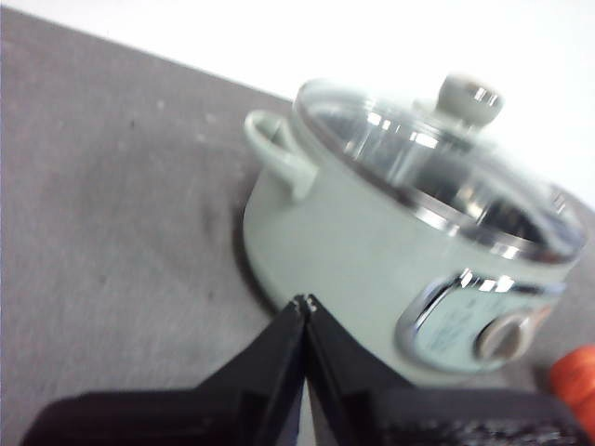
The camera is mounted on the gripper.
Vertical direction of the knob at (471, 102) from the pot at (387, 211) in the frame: up
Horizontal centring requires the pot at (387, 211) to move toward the left.
